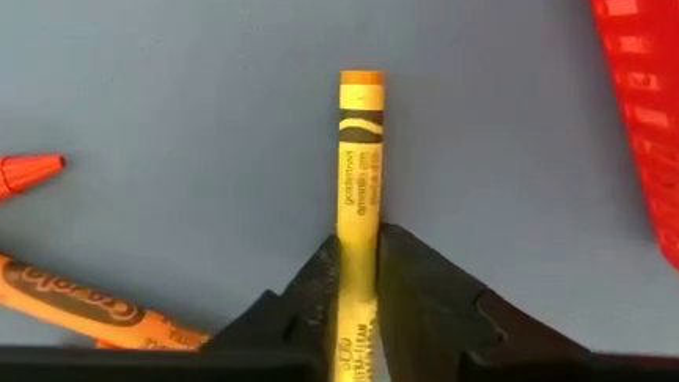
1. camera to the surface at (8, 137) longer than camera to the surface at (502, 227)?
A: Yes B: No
B: No
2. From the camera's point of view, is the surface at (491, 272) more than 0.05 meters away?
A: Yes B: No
A: Yes
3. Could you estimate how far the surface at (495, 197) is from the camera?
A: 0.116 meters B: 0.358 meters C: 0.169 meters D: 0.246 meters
A: 0.116 meters
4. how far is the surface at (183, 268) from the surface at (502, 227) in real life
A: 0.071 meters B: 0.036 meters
A: 0.071 meters
